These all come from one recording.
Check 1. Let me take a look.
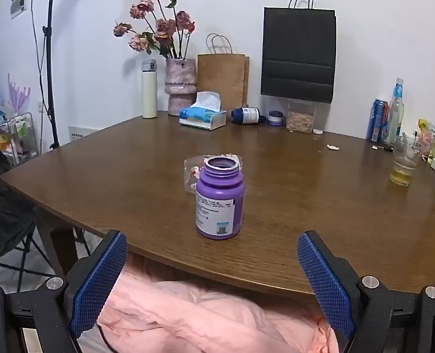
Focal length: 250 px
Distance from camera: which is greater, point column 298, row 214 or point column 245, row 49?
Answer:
point column 245, row 49
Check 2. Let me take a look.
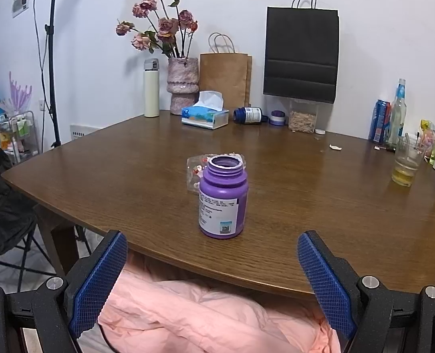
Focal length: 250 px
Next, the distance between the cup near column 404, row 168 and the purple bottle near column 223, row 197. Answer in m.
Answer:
0.486 m
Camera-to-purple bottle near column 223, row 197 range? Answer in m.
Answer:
0.296 m
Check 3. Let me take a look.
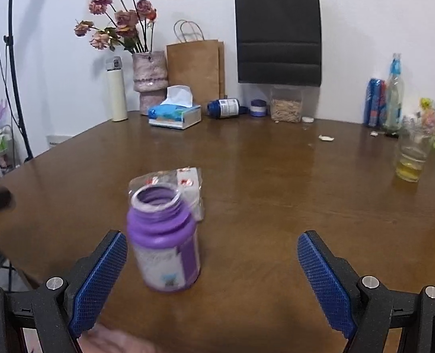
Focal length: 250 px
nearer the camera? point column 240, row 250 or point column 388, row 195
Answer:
point column 240, row 250
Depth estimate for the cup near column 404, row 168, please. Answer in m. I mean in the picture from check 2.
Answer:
0.473 m
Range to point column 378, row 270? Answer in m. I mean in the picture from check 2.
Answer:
0.260 m
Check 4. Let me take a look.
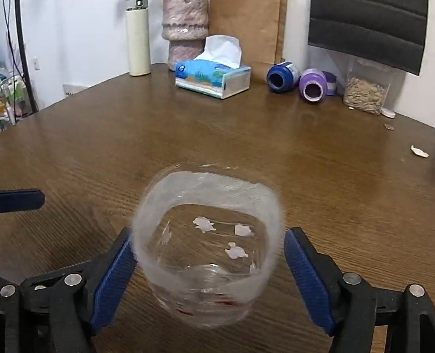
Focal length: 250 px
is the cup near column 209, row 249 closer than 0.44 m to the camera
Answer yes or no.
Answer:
yes
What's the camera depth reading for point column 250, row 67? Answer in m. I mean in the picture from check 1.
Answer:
0.919 m
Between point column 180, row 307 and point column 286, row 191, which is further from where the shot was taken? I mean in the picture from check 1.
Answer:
point column 286, row 191
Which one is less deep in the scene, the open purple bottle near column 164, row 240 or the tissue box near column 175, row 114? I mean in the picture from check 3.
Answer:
the open purple bottle
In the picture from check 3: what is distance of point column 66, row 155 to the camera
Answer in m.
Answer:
0.568 m
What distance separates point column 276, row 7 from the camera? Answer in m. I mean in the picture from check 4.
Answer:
0.481 m
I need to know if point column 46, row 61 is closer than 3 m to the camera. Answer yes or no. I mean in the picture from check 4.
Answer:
yes
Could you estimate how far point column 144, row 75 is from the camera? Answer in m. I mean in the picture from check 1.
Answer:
0.884 m
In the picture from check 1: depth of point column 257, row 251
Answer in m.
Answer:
0.308 m
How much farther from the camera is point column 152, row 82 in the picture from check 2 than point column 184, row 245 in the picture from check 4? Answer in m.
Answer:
0.696 m
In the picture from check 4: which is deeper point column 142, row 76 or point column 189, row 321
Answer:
point column 142, row 76
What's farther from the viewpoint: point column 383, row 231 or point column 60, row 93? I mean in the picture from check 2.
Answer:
point column 60, row 93
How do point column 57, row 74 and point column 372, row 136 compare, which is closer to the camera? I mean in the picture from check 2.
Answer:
point column 372, row 136
